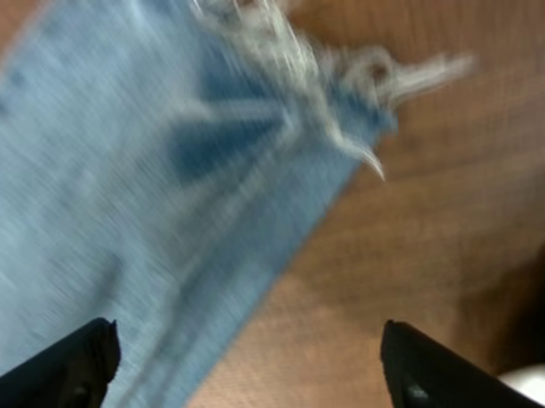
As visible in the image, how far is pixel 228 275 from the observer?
0.474 feet

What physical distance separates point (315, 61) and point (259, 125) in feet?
0.092

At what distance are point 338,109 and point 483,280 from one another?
7.6cm

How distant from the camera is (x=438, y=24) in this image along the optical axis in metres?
0.119

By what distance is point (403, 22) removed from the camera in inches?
4.76

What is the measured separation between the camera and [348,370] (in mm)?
144

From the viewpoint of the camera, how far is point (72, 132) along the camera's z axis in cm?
14.6

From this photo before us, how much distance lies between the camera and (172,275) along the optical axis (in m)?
0.148

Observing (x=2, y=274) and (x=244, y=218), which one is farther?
(x=2, y=274)

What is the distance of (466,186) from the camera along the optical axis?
0.126 meters

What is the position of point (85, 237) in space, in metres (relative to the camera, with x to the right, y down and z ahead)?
(-0.080, 0.014, 0.153)

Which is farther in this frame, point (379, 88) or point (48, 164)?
point (48, 164)

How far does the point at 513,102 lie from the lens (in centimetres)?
11.9

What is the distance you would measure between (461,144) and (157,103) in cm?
10.8

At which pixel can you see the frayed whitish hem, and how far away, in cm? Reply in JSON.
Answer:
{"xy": [321, 91], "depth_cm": 12.6}

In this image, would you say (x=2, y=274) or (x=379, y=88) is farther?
(x=2, y=274)

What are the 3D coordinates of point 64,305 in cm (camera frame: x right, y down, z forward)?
(-9.5, 4.6, 16.1)

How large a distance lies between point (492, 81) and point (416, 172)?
0.118 feet
